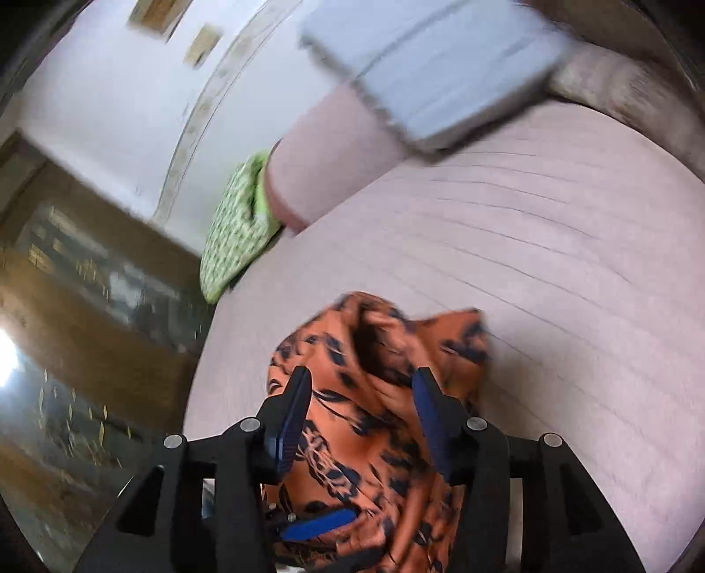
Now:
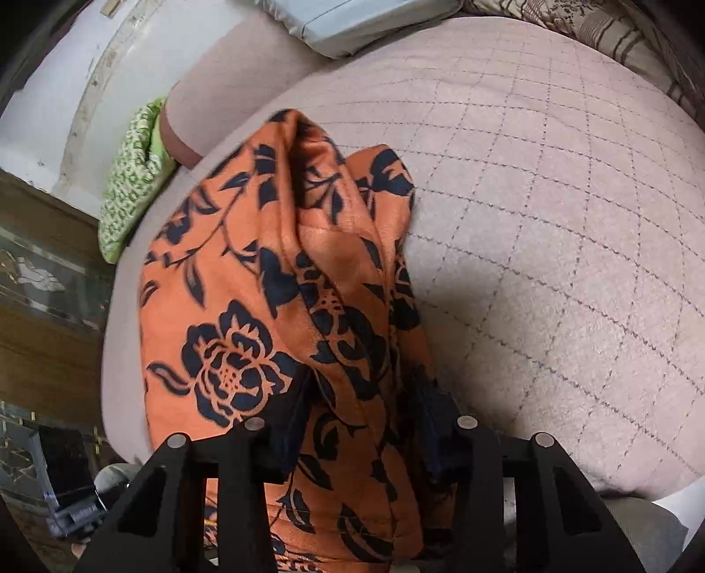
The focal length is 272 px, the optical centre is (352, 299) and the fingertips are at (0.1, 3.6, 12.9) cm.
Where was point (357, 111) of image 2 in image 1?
[452, 233]
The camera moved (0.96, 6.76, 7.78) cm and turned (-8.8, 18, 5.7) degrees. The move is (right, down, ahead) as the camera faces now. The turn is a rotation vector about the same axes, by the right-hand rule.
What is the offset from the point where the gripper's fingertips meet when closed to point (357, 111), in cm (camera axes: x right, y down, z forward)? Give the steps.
In image 1: (452, 233)
Lens distortion: too large to triangulate
Depth by eye ≈ 24.5 cm
Right of the camera ≈ 0.6 cm
Down from the camera ≈ -20.6 cm
From the fingertips = (right, down, depth) - fingertips = (0.6, -20.6, 24.5) - (0.1, 3.6, 12.9) = (0.5, -24.2, 11.6) cm
Would the fingertips close on that exact spot? no
